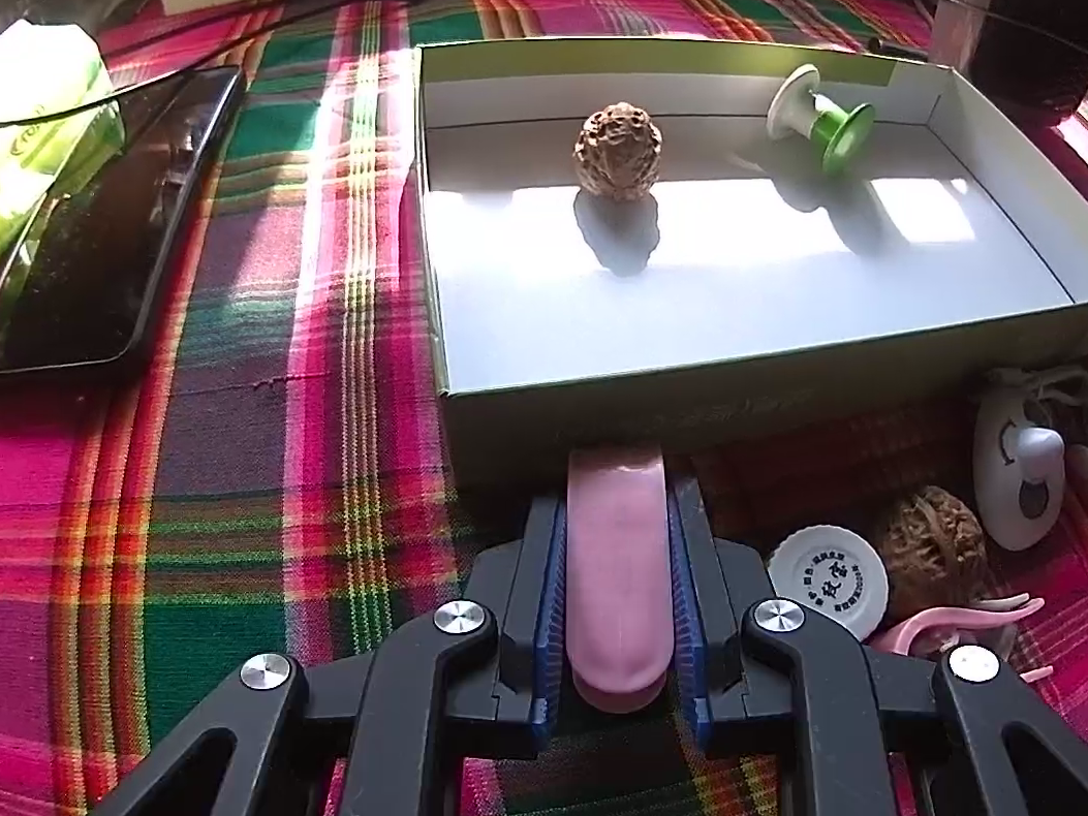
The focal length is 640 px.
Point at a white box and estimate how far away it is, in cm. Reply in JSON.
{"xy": [767, 293], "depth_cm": 18.8}
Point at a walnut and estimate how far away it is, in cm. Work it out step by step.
Position in the image: (617, 149)
Edge pixels: (611, 199), (623, 102)
Size in the image = √((623 − 611)² + (199 − 102)²) = 98 px
Real size ≈ 3.1 cm
Distance from the camera = focal length × real size / size in the image = 640 × 3.1 / 98 = 20.2 cm
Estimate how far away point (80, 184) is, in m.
0.195
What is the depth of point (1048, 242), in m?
0.220
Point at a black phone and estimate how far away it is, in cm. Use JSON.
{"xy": [78, 293], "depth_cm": 14.4}
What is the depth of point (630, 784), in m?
0.101
